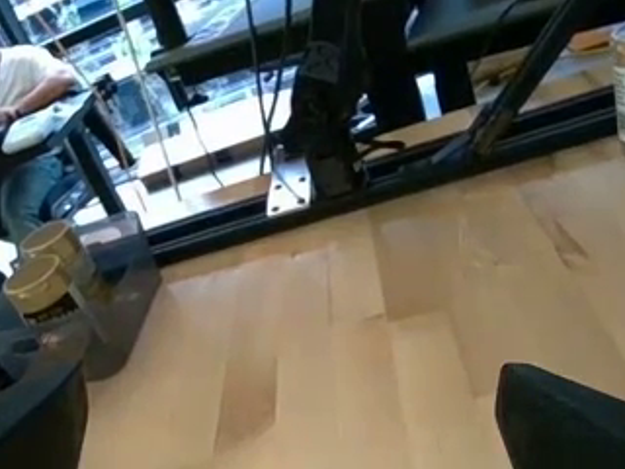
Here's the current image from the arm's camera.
**Given the person @ (8,81) and the spot at pixel (594,59), return the one closer to the camera.**
The spot at pixel (594,59)

**How far is it from the spot at pixel (446,399) over to the person @ (8,81)? A rough figure will do. Don't use digits.**
Two hundred forty-five centimetres

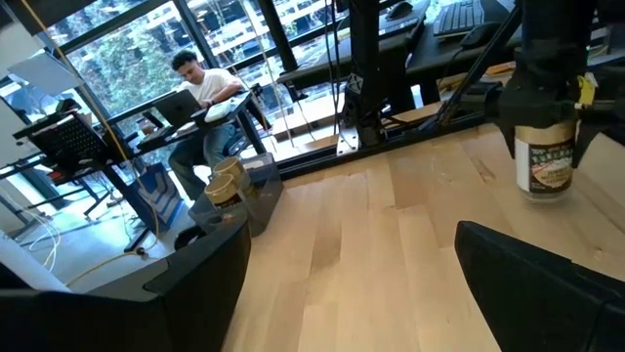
**Given the spot at pixel (297,270) and the seated person @ (200,83), return the one closer to the camera.**
The spot at pixel (297,270)

**How far is it from the seated person @ (200,83) over to the spot at pixel (135,175)? A rough figure will do. Don't use digits.**
Ninety-eight centimetres

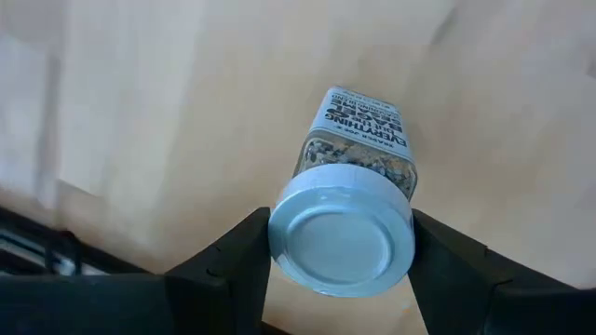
**Given the white-capped jar @ (352,201) and the spot at pixel (390,140), return the one closer to the camera.**
The white-capped jar @ (352,201)

**How far is it from the white-capped jar @ (352,201) over to the spot at pixel (433,230)? A rough figure will do. Don't use digits.**
Three centimetres

